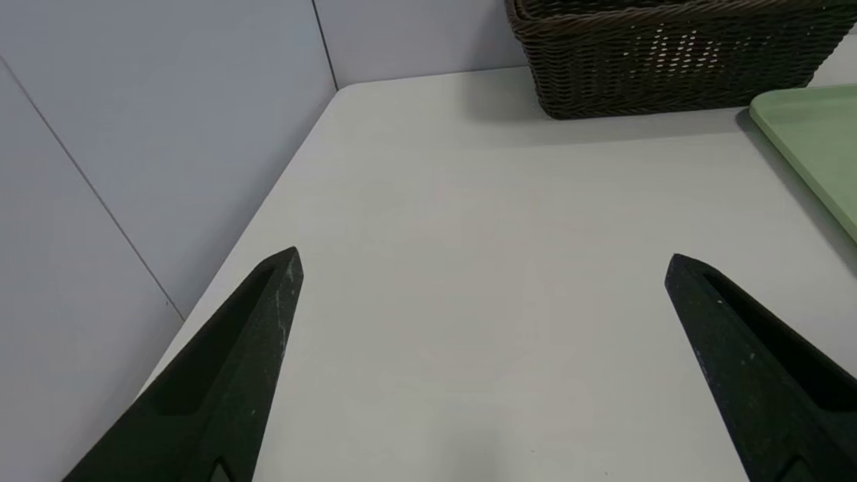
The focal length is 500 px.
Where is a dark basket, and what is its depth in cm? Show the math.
Location: (675, 61)
Edge pixels: (527, 60), (824, 60)
Span in pixels = 824 − 527 = 297 px
Physical span ≈ 24.8 cm
Distance = focal length × physical span ÷ span in pixels = 500 × 24.8 ÷ 297 = 41.8 cm
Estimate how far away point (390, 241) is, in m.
0.368
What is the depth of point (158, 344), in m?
0.330
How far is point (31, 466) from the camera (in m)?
0.245
